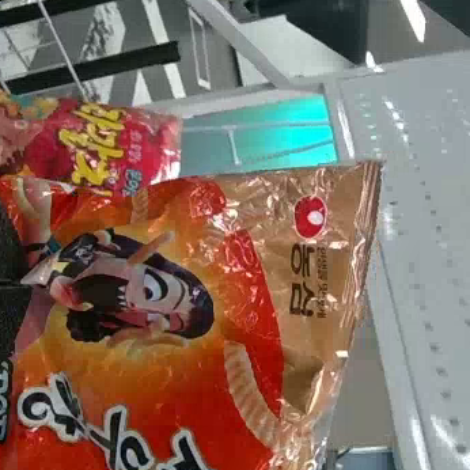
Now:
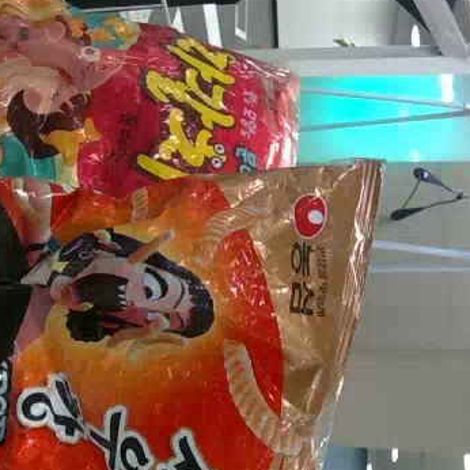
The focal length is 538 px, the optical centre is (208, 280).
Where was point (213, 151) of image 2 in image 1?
[109, 173]
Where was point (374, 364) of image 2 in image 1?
[352, 363]
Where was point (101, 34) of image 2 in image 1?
[30, 111]
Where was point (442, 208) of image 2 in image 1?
hidden
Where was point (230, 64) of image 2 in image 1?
[121, 117]
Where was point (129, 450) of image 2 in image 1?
moved
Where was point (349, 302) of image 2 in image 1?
moved
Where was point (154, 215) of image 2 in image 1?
moved
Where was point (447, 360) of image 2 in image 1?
hidden
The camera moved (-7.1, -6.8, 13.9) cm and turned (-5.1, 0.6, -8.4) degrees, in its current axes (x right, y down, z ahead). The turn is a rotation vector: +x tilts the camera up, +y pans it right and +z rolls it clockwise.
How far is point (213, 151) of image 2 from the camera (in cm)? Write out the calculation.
In image 1: (109, 173)
Lens distortion: small
With the camera's turn undone = (109, 173) rotated by (5.1, -0.6, 8.4) degrees = (121, 108)
Parallax in x = 121 - 213 = -92 px
Pixels from centre = 121 - 208 = -87 px
Depth = (focal length · move right - pixels from centre · move ahead) / parallax = (538 · (-7.1) - (-87) · 13.9) / (-92) = (-3819.8 - (-1209.3)) / (-92) = -2610.5 / (-92) = 28.4 cm
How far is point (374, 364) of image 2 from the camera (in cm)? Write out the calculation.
In image 1: (352, 363)
Lens distortion: small
With the camera's turn undone = (352, 363) rotated by (5.1, -0.6, 8.4) degrees = (334, 334)
Parallax in x = 334 - 374 = -40 px
Pixels from centre = 334 - 208 = 126 px
Depth = (focal length · move right - pixels from centre · move ahead) / parallax = (538 · (-7.1) - 126 · 13.9) / (-40) = (-3819.8 - 1751.4) / (-40) = -5571.2 / (-40) = 139.3 cm
